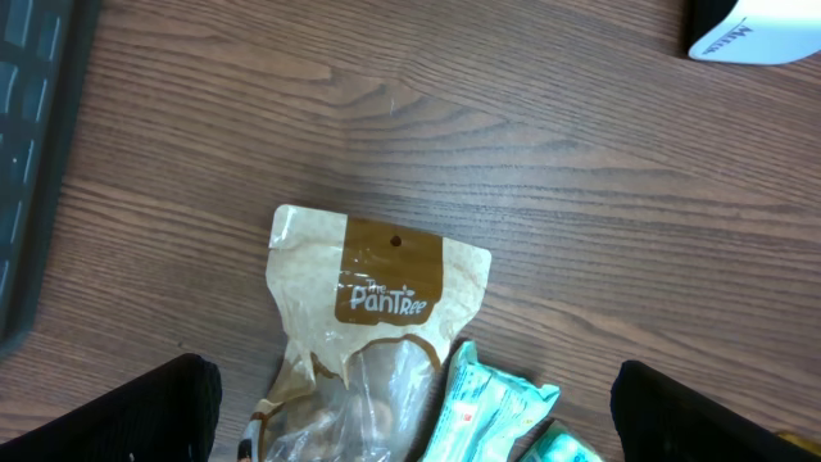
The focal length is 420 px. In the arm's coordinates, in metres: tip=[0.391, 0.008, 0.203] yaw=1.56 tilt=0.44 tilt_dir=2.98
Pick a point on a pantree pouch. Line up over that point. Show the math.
Pantree pouch: at (377, 284)
Going straight down, the gripper lands at: (390, 282)
Error right in the image: about -0.008 m
Error up in the image: about -0.001 m
Image right, in the arm's axes = (cos(yaw), sin(yaw)) = (cos(1.56), sin(1.56)) = (0.011, 1.000)
Image up, in the arm's axes = (-sin(yaw), cos(yaw)) = (-1.000, 0.011)
Move = error right * image right + error up * image up = -0.008 * (0.011, 1.000) + (-0.001) * (-1.000, 0.011) = (0.001, -0.008) m
Goal = tip + move = (0.391, 0.008) + (0.001, -0.008) = (0.392, 0.000) m
Distance to move = sqrt(0.001^2 + (-0.008)^2) = 0.008 m
Lined up already (within 0.02 m)? 0.008 < 0.02, so yes
